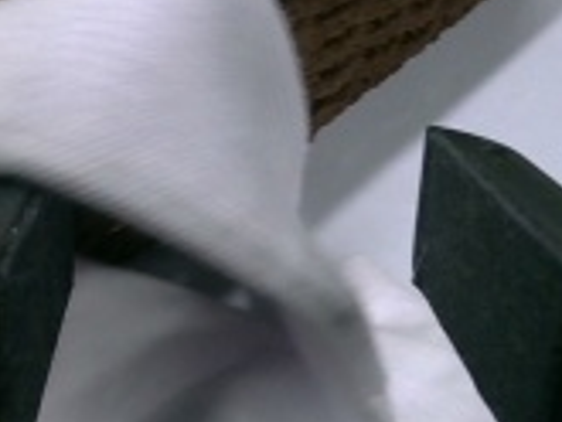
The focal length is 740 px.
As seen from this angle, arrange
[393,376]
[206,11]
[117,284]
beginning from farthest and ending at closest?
1. [393,376]
2. [117,284]
3. [206,11]

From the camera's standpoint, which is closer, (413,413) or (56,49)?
(56,49)

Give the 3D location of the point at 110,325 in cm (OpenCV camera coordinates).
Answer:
(-3.9, 2.6, 16.8)

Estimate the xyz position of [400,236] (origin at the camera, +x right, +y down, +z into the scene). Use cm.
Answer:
(3.5, 0.7, 23.7)

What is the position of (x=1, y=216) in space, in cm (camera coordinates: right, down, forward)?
(-3.0, 0.1, 7.7)

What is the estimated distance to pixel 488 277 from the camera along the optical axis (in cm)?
8.9

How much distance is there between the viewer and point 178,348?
0.171 meters

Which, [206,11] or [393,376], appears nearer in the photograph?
[206,11]

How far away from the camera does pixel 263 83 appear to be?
0.397 ft

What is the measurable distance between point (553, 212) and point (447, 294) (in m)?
0.021

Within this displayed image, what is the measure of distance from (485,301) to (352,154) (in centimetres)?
16.8

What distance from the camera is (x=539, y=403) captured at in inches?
3.19

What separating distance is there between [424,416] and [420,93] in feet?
0.431

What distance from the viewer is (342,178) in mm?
248

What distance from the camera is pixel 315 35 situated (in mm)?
211

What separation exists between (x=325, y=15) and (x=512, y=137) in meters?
0.098

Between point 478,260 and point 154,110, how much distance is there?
0.043 m

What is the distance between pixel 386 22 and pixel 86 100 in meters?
0.175

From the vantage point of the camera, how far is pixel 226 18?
110 millimetres

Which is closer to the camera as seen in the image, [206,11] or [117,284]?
[206,11]

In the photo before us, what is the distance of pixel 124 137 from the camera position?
91 millimetres

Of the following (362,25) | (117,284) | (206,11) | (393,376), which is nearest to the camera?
(206,11)

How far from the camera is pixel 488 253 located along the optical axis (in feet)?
0.292
